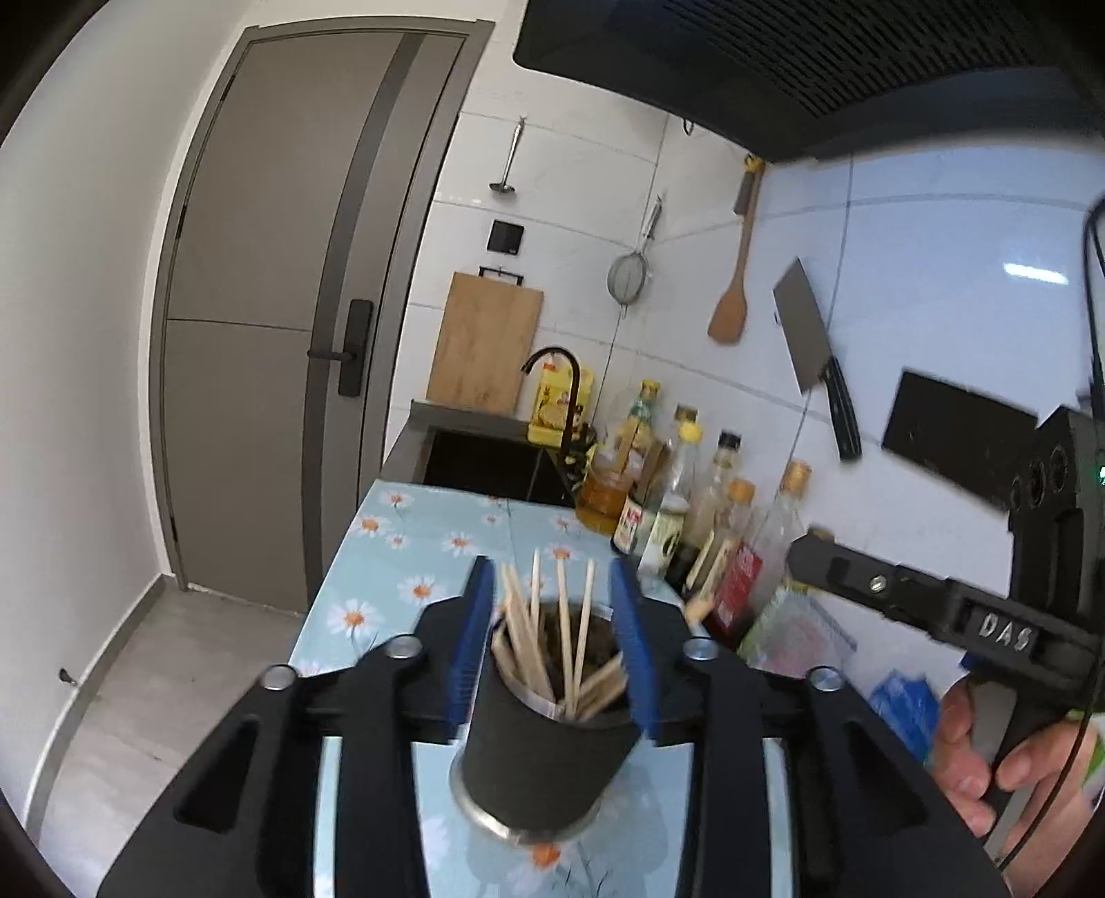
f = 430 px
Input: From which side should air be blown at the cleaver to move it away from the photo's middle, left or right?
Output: Left.
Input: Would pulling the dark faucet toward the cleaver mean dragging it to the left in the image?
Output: No.
